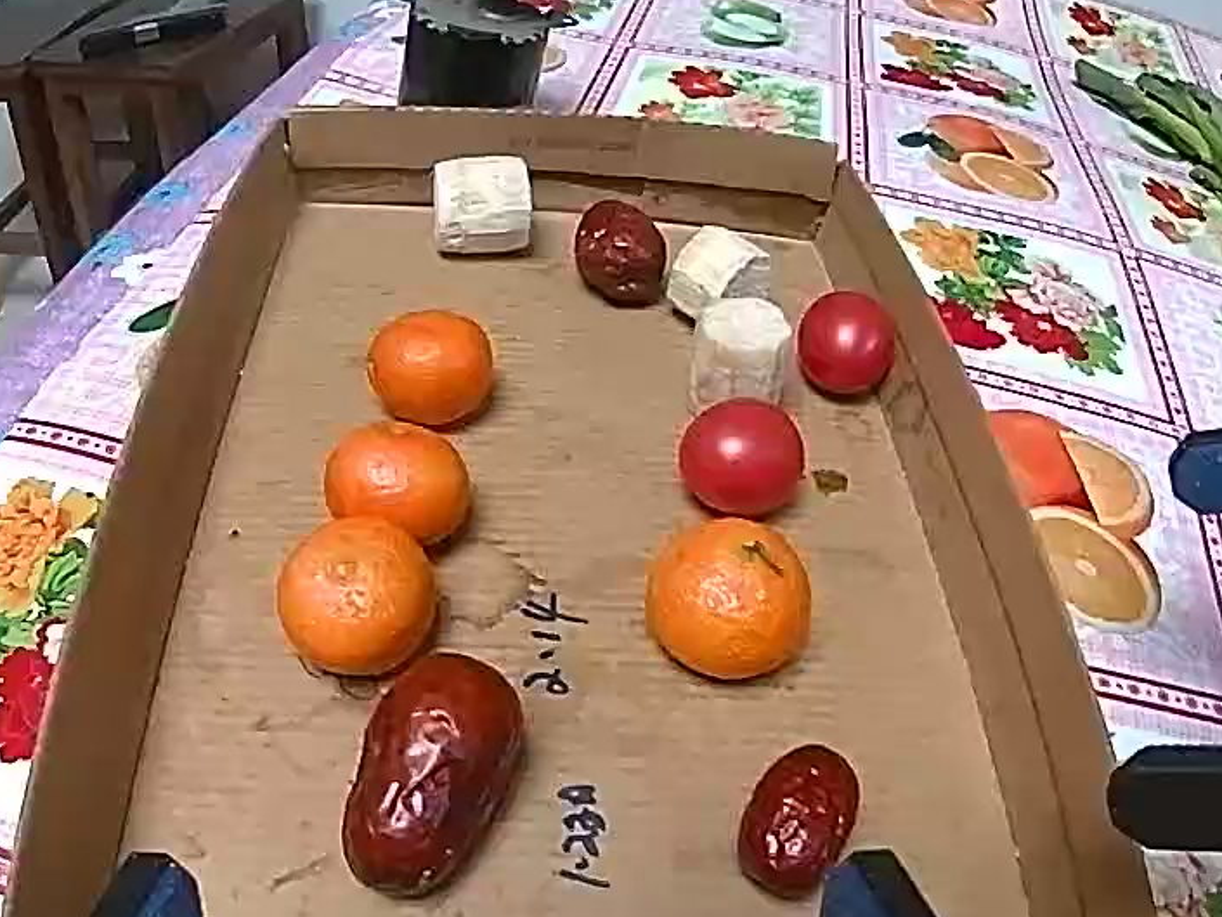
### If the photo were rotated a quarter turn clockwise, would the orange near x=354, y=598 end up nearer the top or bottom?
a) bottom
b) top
b

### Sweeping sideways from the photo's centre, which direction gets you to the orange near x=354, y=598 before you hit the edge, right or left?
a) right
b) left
b

